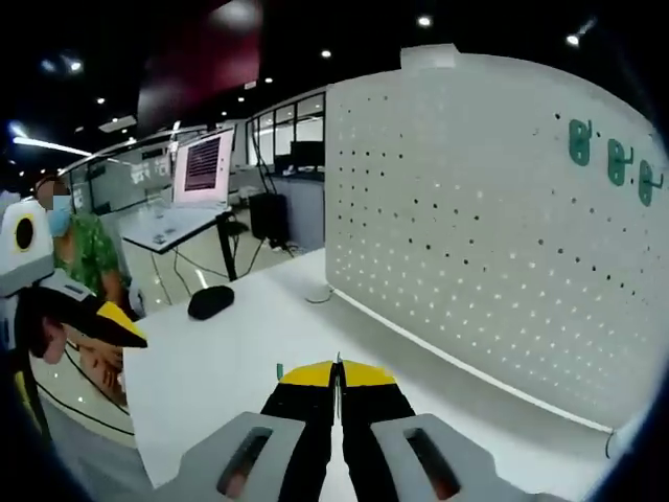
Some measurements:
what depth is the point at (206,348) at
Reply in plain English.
The distance from the camera to the point at (206,348) is 277 millimeters.

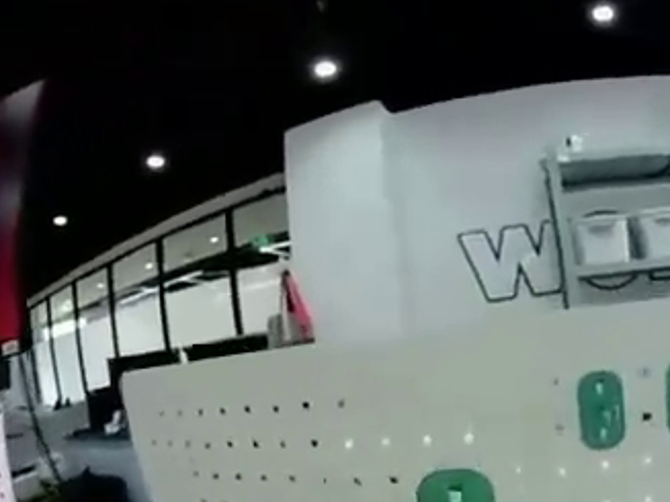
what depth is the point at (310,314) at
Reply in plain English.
The distance from the camera to the point at (310,314) is 2728 millimeters.

